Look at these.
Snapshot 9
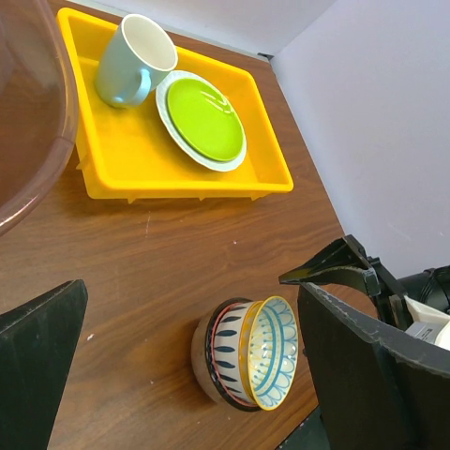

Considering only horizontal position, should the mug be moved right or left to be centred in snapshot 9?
right
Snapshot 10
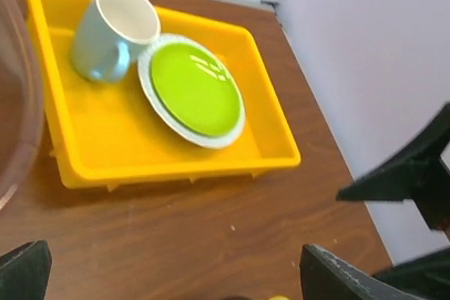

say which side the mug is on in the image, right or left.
left
